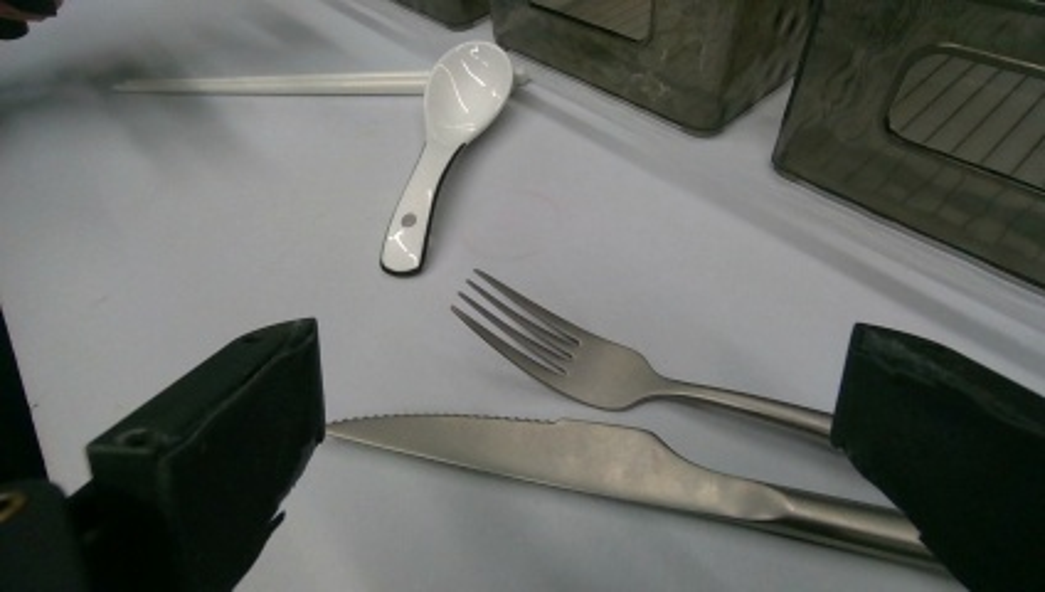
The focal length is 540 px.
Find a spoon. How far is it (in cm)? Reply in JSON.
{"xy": [469, 80], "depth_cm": 25.4}
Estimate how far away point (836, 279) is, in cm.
17.3
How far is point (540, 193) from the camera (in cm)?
21.9
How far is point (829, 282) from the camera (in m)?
0.17
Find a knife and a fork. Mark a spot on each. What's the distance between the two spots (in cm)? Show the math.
Knife: at (607, 462), depth ≈ 14.3 cm
Fork: at (585, 366), depth ≈ 16.4 cm
Gap in the image plane ≈ 2.3 cm
Depth gap = 16.4 − 14.3 = 2.1 cm
Distance = √(gap in the image plane² + depth gap²) = √(2.3² + 2.1²) = 3.1 cm
